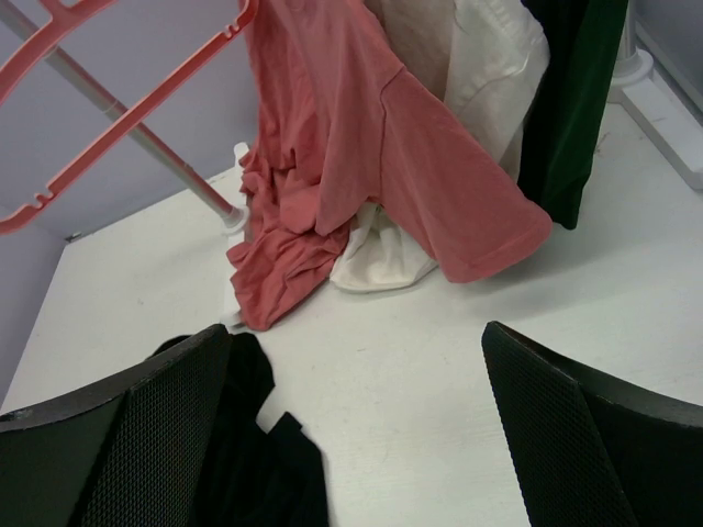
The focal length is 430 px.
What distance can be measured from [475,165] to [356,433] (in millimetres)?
288

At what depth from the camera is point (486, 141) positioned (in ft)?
1.011

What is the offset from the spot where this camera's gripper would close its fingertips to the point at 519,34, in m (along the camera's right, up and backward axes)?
(0.094, 0.155, -0.099)

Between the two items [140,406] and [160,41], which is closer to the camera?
[140,406]

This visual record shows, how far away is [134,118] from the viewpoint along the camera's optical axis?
0.434 m

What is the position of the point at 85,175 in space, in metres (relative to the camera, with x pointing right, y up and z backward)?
(-0.544, 0.188, -0.845)

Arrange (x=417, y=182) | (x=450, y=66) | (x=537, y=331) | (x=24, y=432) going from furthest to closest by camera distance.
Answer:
(x=537, y=331)
(x=417, y=182)
(x=450, y=66)
(x=24, y=432)

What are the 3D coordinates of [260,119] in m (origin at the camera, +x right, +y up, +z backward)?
(-0.150, 0.229, -0.652)

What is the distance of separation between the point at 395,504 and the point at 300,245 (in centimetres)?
33.4

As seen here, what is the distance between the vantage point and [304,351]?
1.701 feet

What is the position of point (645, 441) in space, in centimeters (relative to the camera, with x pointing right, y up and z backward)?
(4.4, -2.7, -6.7)

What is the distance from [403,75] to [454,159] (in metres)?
0.069

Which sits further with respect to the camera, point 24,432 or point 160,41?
point 160,41

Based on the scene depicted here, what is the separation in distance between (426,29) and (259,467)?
1.361 ft

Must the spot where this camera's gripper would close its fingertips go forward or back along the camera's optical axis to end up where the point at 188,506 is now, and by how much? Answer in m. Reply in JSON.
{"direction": "back", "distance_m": 0.033}

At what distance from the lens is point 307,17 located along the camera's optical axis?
0.380m

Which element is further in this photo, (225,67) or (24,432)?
(225,67)

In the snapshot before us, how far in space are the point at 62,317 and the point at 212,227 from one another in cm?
36.1

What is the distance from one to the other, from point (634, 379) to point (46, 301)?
1.005 meters

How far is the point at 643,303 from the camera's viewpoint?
14.89 inches

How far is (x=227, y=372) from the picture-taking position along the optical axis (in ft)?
1.591

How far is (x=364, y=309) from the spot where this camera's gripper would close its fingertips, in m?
0.362

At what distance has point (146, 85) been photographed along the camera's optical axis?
0.695 meters

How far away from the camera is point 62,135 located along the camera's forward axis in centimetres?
76.6

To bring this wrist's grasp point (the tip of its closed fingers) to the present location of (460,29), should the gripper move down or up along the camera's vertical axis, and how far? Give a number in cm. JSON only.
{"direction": "up", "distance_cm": 16.1}

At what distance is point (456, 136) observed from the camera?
0.938ft

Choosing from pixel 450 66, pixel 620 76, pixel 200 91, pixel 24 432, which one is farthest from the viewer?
pixel 200 91
